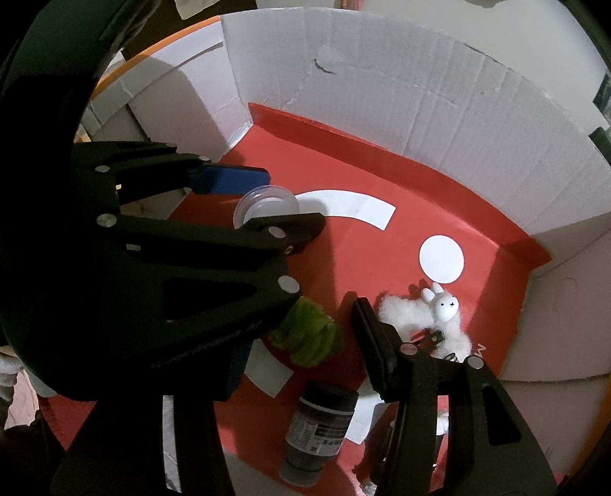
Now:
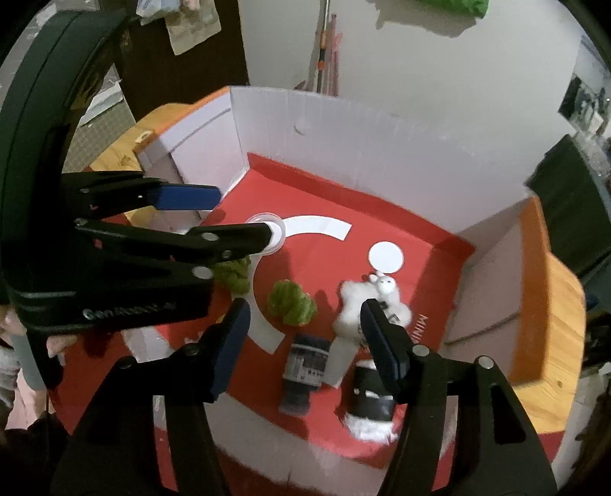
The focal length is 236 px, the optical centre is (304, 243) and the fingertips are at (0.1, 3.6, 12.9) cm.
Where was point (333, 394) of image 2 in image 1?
[354, 450]
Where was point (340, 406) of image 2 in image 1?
[361, 465]
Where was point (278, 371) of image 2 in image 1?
[280, 424]
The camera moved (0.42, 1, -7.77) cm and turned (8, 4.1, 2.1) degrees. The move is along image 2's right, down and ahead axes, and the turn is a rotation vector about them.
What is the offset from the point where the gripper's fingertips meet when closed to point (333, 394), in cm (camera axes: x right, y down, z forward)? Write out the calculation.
Same point in image 1: (354, 450)
Lens distortion: too large to triangulate
Estimated depth ≈ 15.6 cm
Right of the camera ≈ 2.3 cm
Down from the camera ≈ 11.8 cm
Offset = (right, down, depth) - fingertips = (2.3, 11.8, 15.6) - (0.1, 3.6, 12.9) = (2.2, 8.2, 2.7) cm
Between the fingers? no
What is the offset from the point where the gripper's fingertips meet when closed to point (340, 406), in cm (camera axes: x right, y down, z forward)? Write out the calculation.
Same point in image 1: (361, 465)
Lens distortion: too large to triangulate
Estimated depth ≈ 15.0 cm
Right of the camera ≈ 2.8 cm
Down from the camera ≈ 12.7 cm
Offset = (right, down, depth) - fingertips = (2.8, 12.7, 15.0) - (0.1, 3.6, 12.9) = (2.7, 9.1, 2.1) cm
Between the fingers? no
